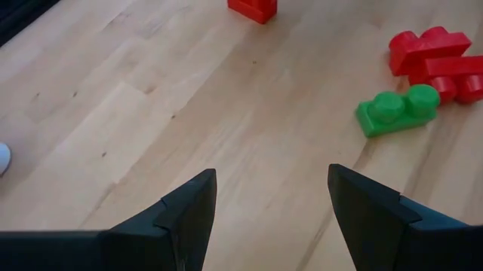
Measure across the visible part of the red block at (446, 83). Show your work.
True span ≈ 4.4 cm
Endpoints: (445, 58), (447, 101)
Span in the image = √((447 − 445)² + (101 − 58)²) = 43 px
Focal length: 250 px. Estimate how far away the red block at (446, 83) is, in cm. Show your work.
Depth = focal length × true span ÷ span in the image = 250 × 4.4 ÷ 43 = 25.6 cm
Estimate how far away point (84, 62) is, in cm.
31.5
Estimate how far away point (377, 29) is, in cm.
30.5
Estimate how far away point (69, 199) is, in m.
0.245
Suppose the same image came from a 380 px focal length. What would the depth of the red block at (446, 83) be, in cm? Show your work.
Depth = focal length × true span ÷ span in the image = 380 × 4.4 ÷ 43 = 38.9 cm
